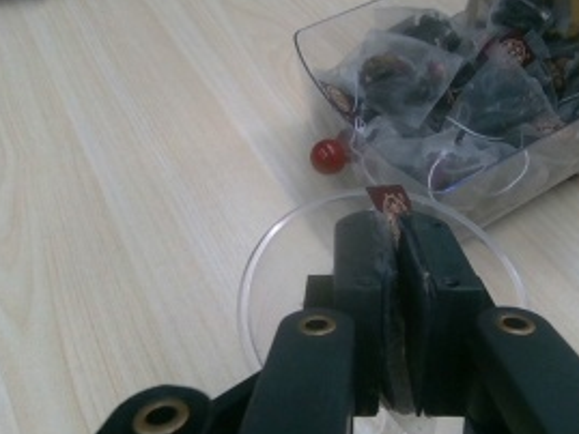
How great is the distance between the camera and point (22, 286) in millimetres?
215

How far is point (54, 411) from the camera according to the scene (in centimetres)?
18.4

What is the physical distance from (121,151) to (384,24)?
15.8cm

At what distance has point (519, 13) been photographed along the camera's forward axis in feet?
0.78

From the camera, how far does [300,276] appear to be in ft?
0.71

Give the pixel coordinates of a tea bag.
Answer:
(388, 203)

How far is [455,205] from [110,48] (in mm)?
254

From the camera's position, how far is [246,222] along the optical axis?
23.8 centimetres

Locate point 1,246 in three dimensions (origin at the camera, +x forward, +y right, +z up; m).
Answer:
(0.228, -0.129, -0.013)

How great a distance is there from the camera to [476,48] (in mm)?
235

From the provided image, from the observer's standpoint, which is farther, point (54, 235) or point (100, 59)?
point (100, 59)

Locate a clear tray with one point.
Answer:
[341,41]

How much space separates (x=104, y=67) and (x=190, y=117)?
0.240 feet

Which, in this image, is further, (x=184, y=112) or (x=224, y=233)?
(x=184, y=112)

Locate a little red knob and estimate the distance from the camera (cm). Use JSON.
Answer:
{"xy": [330, 155], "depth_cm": 21.9}

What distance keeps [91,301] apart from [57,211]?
0.06m

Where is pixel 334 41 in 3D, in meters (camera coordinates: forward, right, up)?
(0.239, 0.024, 0.090)

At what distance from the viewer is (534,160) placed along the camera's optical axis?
7.70 inches

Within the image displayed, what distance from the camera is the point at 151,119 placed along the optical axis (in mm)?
282

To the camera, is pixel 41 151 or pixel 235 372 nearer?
pixel 235 372

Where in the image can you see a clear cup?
[263, 271]
